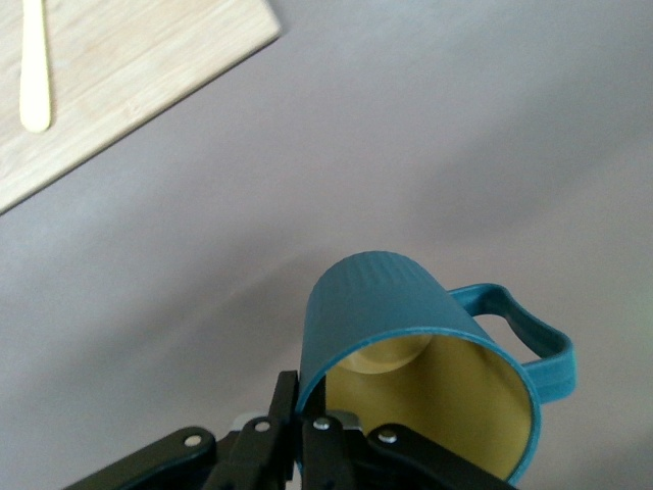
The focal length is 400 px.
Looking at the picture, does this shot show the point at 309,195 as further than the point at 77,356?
No

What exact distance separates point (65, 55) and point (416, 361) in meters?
0.351

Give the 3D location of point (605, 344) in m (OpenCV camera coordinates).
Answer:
(0.325, 0.115, 0.459)

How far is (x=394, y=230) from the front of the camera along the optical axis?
1.316ft

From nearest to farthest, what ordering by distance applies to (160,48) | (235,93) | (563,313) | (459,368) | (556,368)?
(556,368) < (459,368) < (160,48) < (235,93) < (563,313)

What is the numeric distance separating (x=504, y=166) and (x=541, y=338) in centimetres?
26.3

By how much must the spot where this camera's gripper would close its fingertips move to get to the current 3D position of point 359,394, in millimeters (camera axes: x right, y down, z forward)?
(27, 19, 47)

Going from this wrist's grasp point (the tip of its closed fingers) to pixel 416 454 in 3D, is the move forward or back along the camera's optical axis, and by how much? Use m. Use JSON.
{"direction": "back", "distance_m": 0.063}

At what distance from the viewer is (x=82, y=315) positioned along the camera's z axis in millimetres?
401

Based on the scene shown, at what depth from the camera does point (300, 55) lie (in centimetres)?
34.7

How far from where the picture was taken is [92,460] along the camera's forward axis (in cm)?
44.9

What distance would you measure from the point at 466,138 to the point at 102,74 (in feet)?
1.066

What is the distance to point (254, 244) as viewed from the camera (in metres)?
0.396

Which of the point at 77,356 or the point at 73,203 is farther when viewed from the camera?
the point at 77,356

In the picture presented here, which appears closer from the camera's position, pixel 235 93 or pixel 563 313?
pixel 235 93

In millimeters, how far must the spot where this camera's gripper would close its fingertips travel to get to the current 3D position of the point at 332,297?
40

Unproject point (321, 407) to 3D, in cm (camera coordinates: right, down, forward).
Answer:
(-0.2, 5.4, 13.2)

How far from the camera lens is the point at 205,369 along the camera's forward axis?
432 millimetres

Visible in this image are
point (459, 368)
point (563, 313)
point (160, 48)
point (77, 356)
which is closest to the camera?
point (459, 368)

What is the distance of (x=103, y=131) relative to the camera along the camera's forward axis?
1.090 ft

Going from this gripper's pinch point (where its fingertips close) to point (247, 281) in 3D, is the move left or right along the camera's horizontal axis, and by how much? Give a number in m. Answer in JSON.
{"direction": "left", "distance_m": 0.073}

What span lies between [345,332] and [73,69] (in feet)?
1.079

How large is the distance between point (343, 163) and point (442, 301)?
25.1 centimetres

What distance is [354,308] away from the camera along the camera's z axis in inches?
5.74

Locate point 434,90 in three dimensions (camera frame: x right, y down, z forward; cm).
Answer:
(9.7, -14.4, 36.3)

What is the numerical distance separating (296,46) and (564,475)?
603 mm

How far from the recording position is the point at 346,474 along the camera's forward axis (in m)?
0.088
